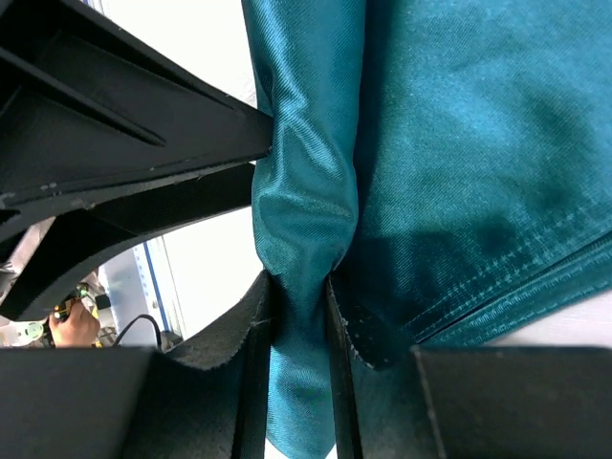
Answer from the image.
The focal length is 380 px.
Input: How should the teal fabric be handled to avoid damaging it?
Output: Grip it gently without yanking.
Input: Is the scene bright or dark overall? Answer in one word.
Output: Bright
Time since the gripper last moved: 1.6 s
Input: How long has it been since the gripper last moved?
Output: 1.6 seconds
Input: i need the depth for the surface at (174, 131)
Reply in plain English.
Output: The depth is 11.1 centimeters.
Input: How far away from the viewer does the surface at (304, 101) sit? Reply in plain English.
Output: The surface at (304, 101) sits about 11.2 centimeters away.
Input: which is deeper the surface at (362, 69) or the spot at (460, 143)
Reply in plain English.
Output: The surface at (362, 69) is further.
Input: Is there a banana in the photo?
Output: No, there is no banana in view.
